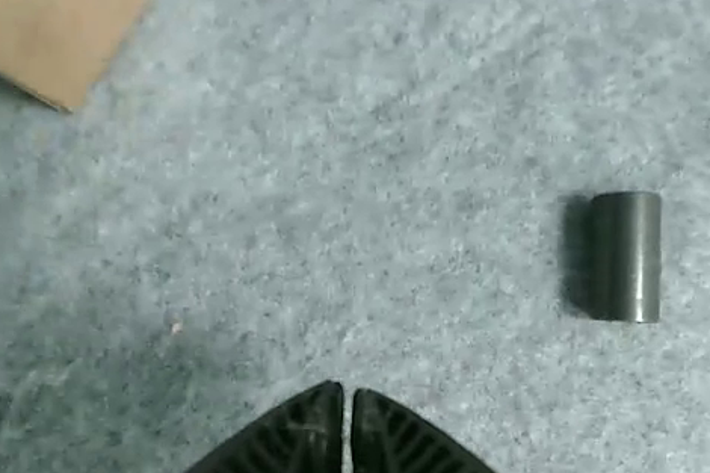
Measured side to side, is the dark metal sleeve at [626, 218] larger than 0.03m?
No
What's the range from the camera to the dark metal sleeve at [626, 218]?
Close to 0.177m.
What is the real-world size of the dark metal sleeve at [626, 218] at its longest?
Around 0.033m, longest side.
